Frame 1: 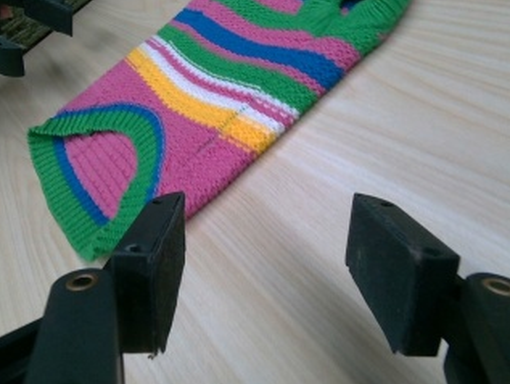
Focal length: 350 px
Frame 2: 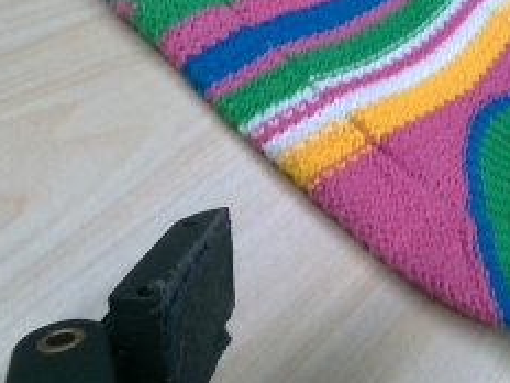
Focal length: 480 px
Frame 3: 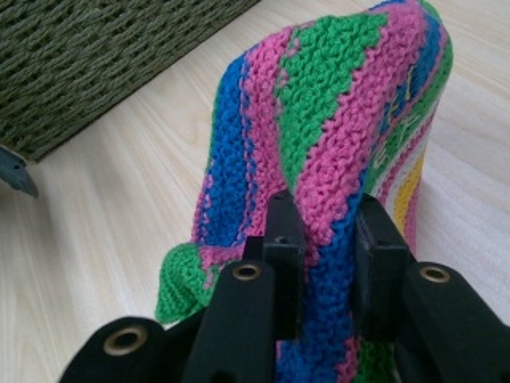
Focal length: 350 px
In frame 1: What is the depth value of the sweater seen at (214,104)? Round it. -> roughly 0.20 m
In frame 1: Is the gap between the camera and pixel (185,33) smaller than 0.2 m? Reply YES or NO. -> NO
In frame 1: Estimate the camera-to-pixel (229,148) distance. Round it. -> roughly 0.18 m
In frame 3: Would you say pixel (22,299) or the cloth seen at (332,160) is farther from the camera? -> pixel (22,299)
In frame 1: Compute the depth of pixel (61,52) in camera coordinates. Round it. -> roughly 0.33 m
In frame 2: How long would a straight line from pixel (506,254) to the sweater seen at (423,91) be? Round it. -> roughly 0.07 m
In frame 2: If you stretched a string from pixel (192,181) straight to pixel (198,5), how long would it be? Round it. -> roughly 0.07 m
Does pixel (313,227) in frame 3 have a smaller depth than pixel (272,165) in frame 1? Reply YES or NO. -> YES
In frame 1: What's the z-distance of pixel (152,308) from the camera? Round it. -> roughly 0.07 m
